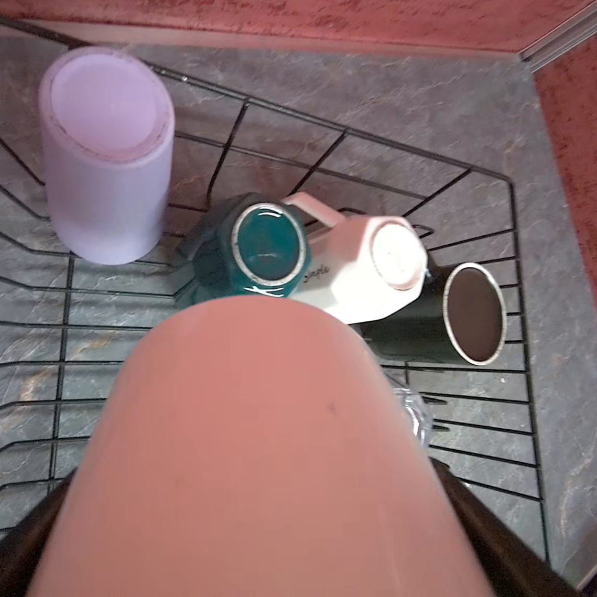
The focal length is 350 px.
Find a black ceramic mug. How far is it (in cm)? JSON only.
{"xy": [449, 327], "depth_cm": 27.5}
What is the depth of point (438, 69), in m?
0.511
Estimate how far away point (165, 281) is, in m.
0.318
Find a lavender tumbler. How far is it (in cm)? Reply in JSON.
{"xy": [107, 113], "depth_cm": 16.8}
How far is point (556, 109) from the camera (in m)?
0.637
